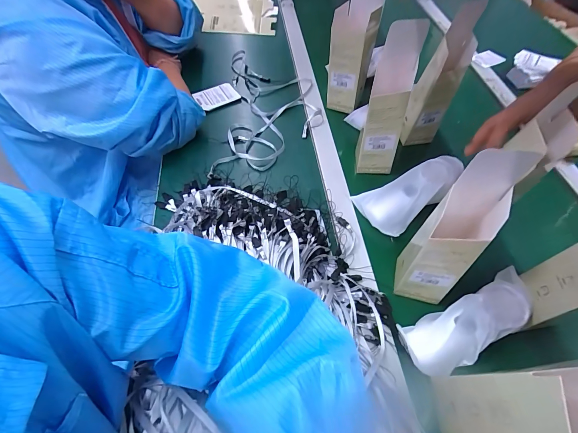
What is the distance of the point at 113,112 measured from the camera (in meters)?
0.507

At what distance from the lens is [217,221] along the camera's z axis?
16.99 inches

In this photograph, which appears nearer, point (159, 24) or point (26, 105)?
point (26, 105)

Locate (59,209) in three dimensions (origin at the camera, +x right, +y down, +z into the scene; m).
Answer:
(-0.190, -0.006, 0.251)

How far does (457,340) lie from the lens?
0.380 m

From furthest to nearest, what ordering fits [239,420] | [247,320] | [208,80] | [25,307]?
[208,80] → [247,320] → [239,420] → [25,307]

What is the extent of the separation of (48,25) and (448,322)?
2.401ft

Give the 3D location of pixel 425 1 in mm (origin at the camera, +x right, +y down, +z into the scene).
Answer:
(483, -767, 1077)

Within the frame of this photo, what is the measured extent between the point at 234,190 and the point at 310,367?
0.317 meters

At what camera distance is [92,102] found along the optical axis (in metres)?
0.503

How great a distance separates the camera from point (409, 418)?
13.31 inches

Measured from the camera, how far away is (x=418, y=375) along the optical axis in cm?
39.3

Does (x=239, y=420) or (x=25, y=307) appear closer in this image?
(x=25, y=307)

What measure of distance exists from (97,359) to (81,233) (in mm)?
108

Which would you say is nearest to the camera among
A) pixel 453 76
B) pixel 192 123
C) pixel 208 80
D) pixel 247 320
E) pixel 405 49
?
pixel 247 320

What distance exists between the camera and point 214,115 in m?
0.661

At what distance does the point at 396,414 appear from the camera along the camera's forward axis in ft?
1.101

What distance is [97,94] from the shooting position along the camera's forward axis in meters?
0.496

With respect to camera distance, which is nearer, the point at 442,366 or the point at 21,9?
the point at 442,366

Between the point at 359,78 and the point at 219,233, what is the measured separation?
1.403 feet

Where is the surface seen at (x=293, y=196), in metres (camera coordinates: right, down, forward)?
(0.008, -0.036, 0.539)

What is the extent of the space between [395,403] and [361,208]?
0.930 ft
